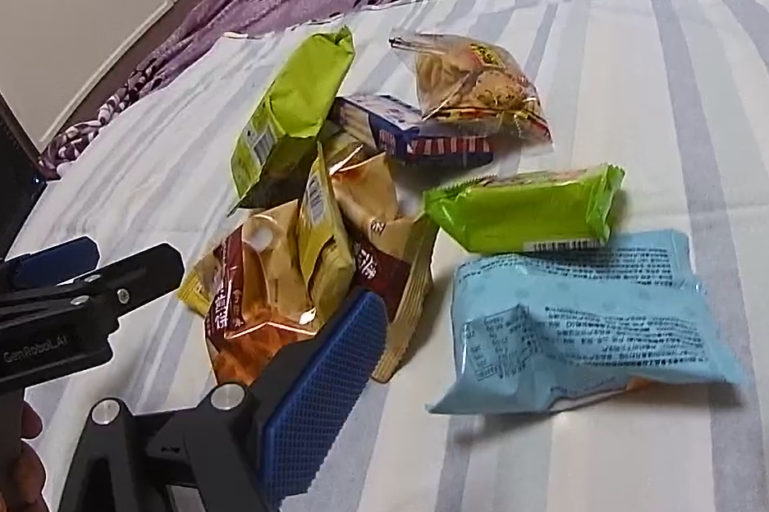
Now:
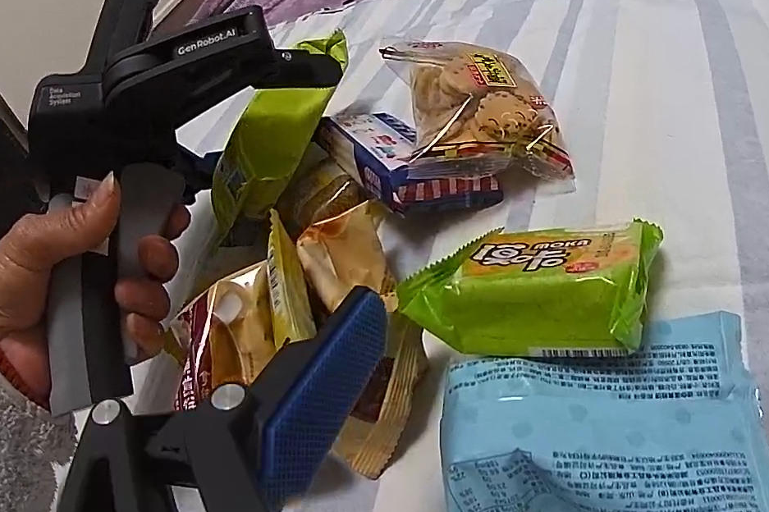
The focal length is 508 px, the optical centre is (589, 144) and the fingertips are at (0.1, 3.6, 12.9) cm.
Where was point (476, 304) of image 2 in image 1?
[483, 208]
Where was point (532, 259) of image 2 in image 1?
[524, 182]
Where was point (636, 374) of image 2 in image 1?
[606, 268]
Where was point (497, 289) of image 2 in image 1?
[500, 195]
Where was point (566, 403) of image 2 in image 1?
[554, 280]
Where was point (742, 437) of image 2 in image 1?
[692, 313]
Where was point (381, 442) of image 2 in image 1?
[395, 343]
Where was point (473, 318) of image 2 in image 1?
[479, 221]
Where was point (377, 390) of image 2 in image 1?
[397, 289]
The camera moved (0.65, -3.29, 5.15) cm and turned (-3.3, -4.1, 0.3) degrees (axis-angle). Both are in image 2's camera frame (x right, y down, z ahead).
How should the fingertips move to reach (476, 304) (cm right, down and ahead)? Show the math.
In image 1: (483, 208)
Lens distortion: small
Corrected for the turn = (483, 208) rotated by (3.3, 4.1, -0.3) degrees = (521, 178)
Disparity in y = 178 - 304 = -126 px
Pixels from centre = 178 - 144 = 34 px
Depth = (focal length × move down - pixels from centre × move ahead) / disparity = (508 × (-3.29) - 34 × 5.15) / (-126) = (-1671.32 - 175.1) / (-126) = -1846.42 / (-126) = 14.7 cm
Right of the camera ≈ -3.4 cm
Down from the camera ≈ 4.8 cm
Offset = (right, down, depth) - fingertips = (-3.4, 4.8, 14.7) - (0.1, 3.6, 12.9) = (-3.5, 1.2, 1.8) cm
Between the fingers? maybe
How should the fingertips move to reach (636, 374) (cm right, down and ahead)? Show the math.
In image 1: (606, 268)
Lens distortion: too large to triangulate
Depth by eye ≈ 14.0 cm
Right of the camera ≈ 1.4 cm
Down from the camera ≈ 6.9 cm
Offset = (right, down, depth) - fingertips = (1.4, 6.9, 14.0) - (0.1, 3.6, 12.9) = (1.3, 3.3, 1.1) cm
Between the fingers? no
